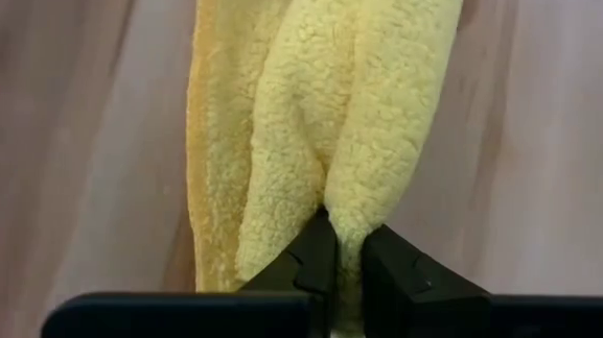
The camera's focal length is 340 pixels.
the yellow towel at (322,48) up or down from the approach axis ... up
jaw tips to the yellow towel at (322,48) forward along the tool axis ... 0.008 metres
